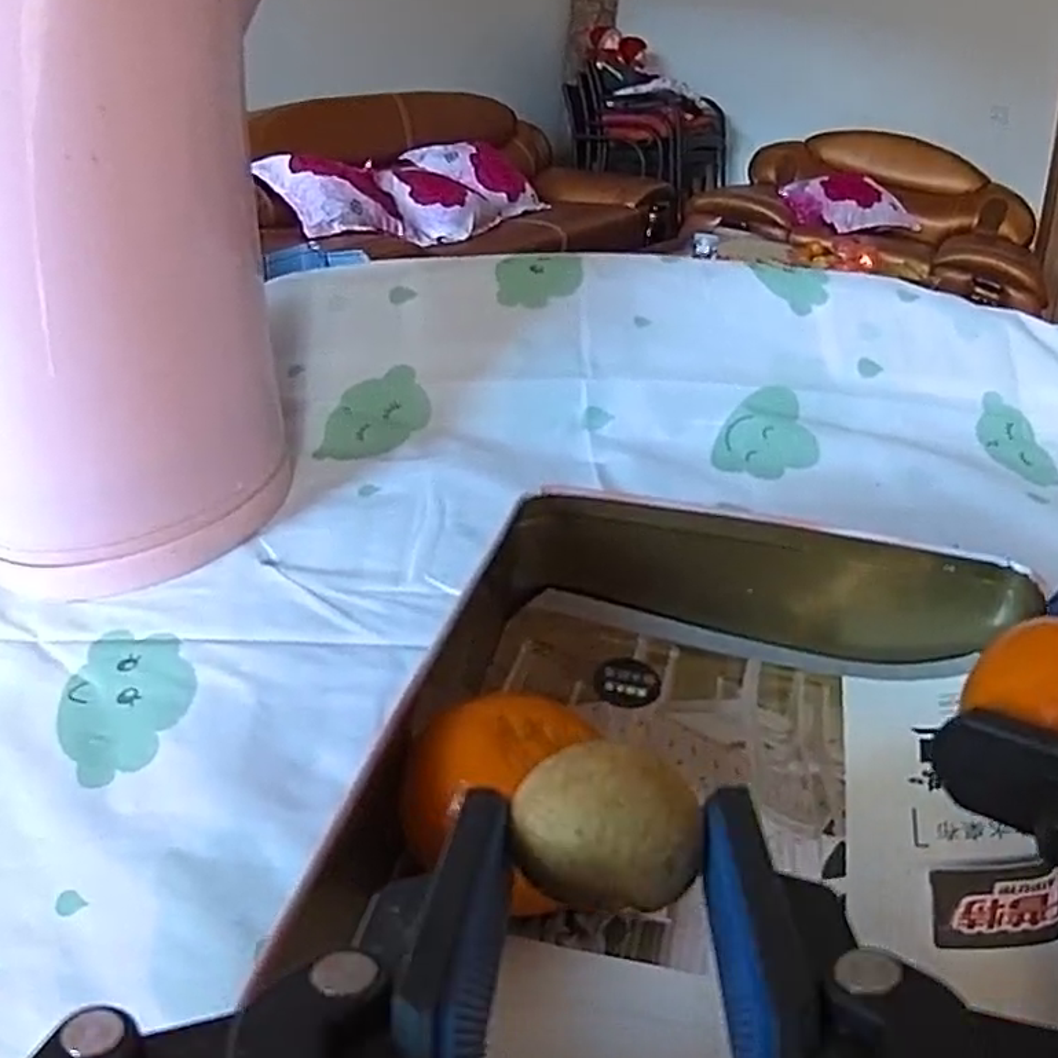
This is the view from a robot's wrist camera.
Would turning the camera left swing it toward or away from the pink kettle?
A: away from B: toward
B
If a marble started at the pink kettle and rolled straight toward the left edge of the photo, would it cross the photo's centre line?
A: yes B: no
B
If a photographer sorted just the pink kettle and the yellow-green fruit seen at (603,817) into near and far layers, would the pink kettle go in the background or the foreground?
A: the foreground B: the background
B
